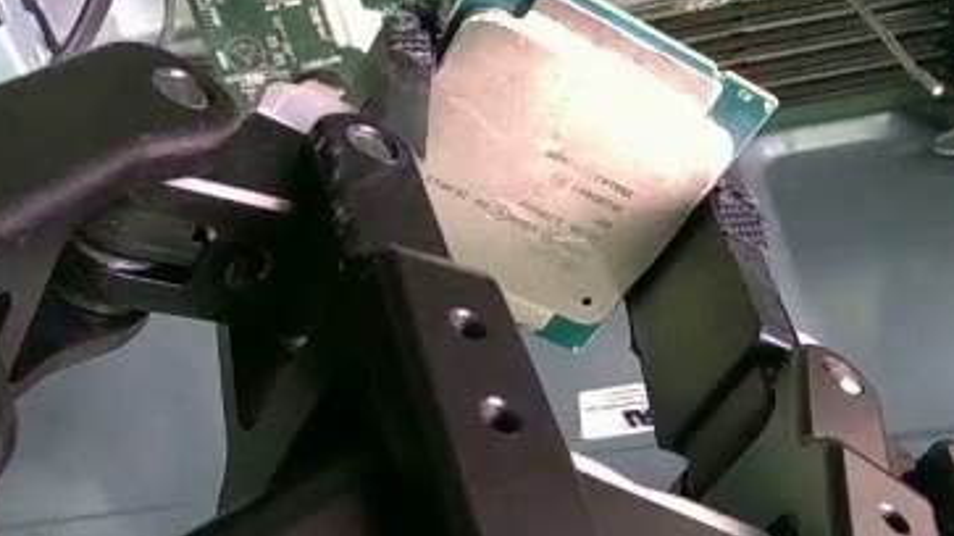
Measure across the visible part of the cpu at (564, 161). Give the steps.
True size ≈ 4.1 cm
Edge pixels: (431, 83), (676, 227)
Apparent size = √((676 − 431)² + (227 − 83)²) = 284 px
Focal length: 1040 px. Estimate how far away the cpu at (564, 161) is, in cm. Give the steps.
Depth = focal length × true size ÷ apparent size = 1040 × 4.1 ÷ 284 = 15.0 cm
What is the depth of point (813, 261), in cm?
29.0
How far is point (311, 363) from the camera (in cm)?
9.7
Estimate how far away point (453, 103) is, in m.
0.14
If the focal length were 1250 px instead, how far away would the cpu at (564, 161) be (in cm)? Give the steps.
Depth = focal length × true size ÷ apparent size = 1250 × 4.1 ÷ 284 = 18.0 cm
